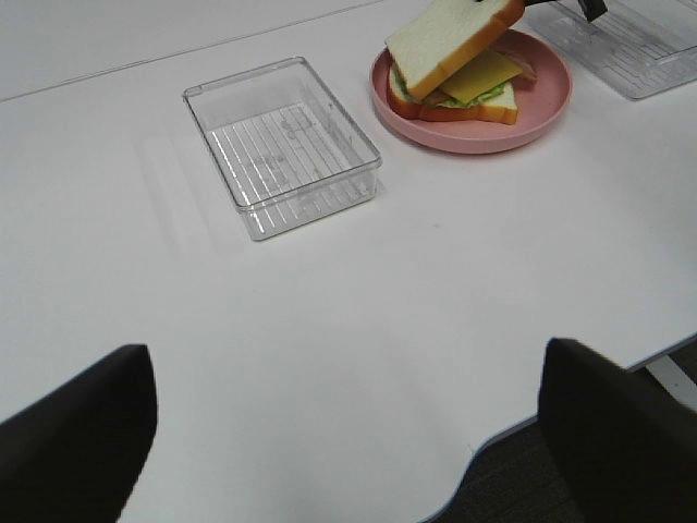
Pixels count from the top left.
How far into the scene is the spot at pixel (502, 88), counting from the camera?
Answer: Around 55 centimetres.
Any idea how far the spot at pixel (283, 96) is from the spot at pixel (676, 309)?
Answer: Around 42 centimetres.
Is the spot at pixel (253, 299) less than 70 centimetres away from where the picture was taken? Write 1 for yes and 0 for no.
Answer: 1
